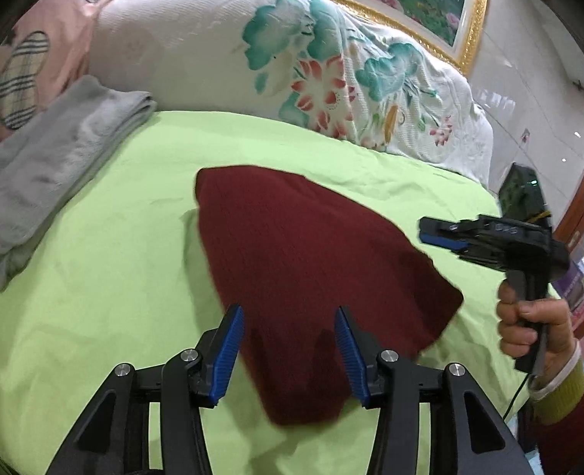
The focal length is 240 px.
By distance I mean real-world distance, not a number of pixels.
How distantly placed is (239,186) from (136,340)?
6.94 inches

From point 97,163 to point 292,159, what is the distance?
1.204 ft

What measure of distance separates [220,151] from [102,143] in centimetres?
22.5

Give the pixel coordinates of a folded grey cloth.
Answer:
[52, 175]

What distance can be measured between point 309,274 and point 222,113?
0.481 metres

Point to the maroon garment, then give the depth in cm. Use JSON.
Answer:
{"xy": [302, 259], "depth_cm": 18.3}

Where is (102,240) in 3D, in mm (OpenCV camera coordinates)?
(-221, 0, 214)

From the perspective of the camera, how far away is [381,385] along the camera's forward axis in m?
0.061

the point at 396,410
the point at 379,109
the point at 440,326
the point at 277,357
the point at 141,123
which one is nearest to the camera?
the point at 396,410

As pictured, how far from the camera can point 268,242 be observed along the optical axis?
18.8 centimetres

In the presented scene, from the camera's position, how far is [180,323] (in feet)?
0.598

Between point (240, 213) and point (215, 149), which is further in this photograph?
point (215, 149)

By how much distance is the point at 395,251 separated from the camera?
0.774ft

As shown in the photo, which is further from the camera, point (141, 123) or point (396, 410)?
point (141, 123)

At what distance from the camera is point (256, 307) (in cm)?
15.1

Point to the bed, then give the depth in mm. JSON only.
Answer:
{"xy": [101, 268], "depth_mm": 191}

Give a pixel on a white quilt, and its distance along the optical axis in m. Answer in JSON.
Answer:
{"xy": [225, 55], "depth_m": 0.407}

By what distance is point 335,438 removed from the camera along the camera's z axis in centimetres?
13.9

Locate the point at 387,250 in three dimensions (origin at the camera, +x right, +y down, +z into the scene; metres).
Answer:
(0.101, 0.013, 0.236)

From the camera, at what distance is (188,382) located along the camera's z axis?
0.192 feet

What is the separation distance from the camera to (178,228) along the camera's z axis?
0.263 metres
